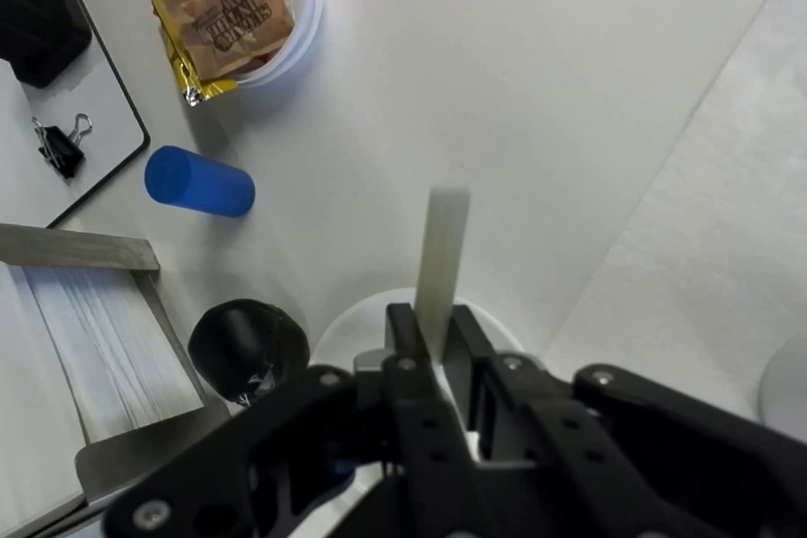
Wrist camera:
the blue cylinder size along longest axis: 6.6cm
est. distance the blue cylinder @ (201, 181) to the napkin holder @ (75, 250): 8.3cm
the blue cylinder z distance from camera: 28.2cm
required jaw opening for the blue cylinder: 2.9cm
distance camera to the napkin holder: 30.0cm
